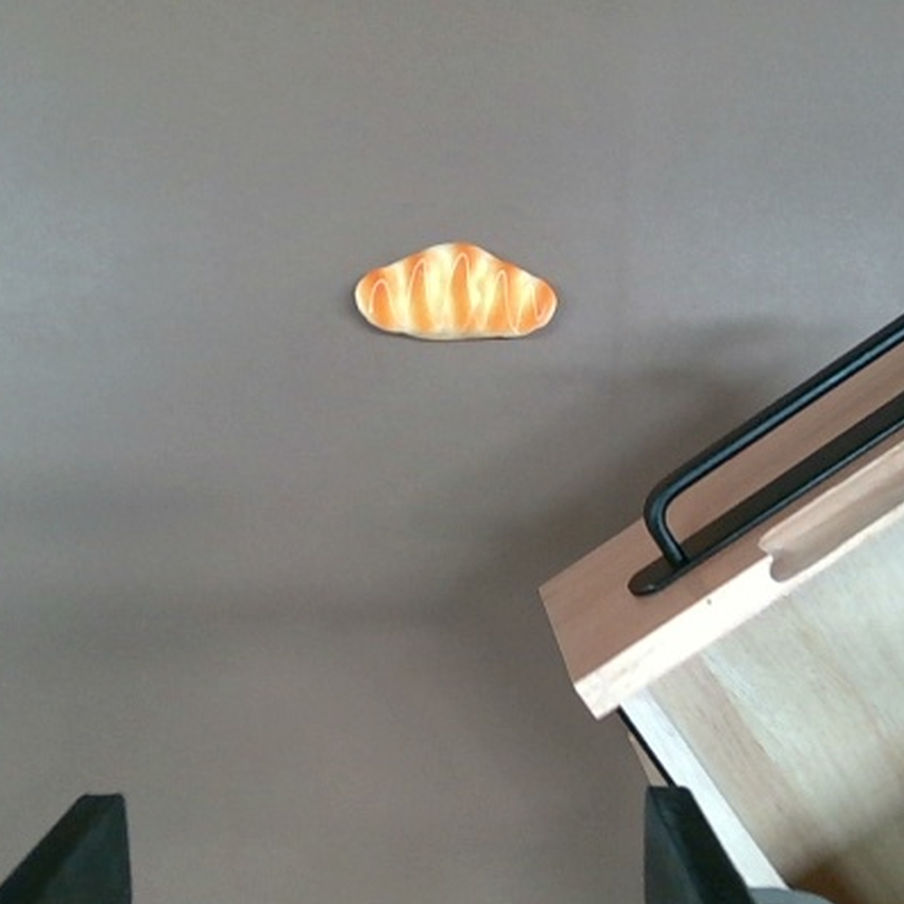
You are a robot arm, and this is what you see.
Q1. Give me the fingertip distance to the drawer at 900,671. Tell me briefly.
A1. approx 359 mm

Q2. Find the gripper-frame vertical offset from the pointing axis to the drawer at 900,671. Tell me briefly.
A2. The gripper should go 85 mm down.

